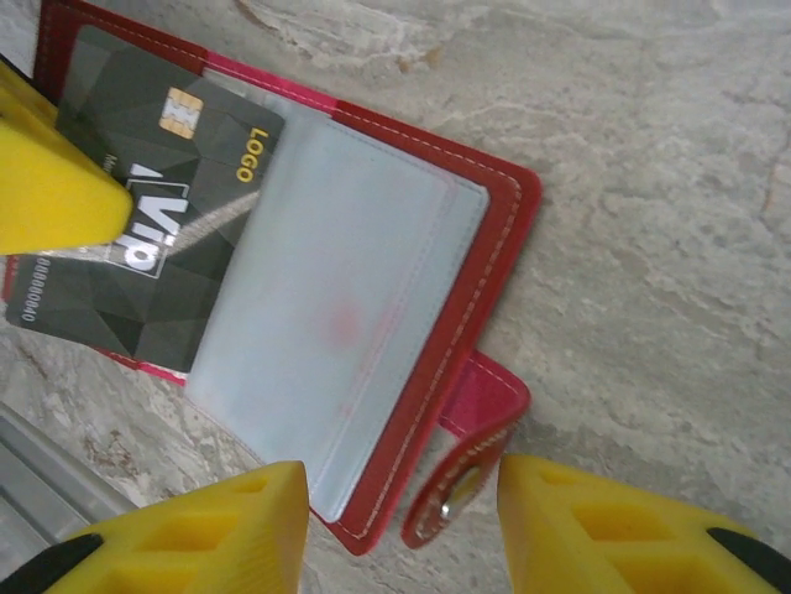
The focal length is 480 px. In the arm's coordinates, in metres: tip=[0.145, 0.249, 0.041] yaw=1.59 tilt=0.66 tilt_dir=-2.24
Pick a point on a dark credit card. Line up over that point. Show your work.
Dark credit card: pixel (182, 141)
Going straight down, the gripper lands at: (456, 441)
Error right in the picture ~ -0.070 m
Error up in the picture ~ 0.076 m
Picture right, in the arm's axes = (cos(yaw), sin(yaw)) = (cos(1.59), sin(1.59)) = (-0.019, 1.000)
Picture up, in the arm's axes = (-sin(yaw), cos(yaw)) = (-1.000, -0.019)
Move = error right * picture right + error up * picture up = -0.070 * (-0.019, 1.000) + 0.076 * (-1.000, -0.019) = (-0.075, -0.071) m
Goal = tip + move = (0.145, 0.249) + (-0.075, -0.071) = (0.070, 0.178) m
Distance to move = sqrt((-0.075)**2 + (-0.071)**2) = 0.103 m
Lined up already (within 0.02 m)? 0.103 >= 0.02, so no
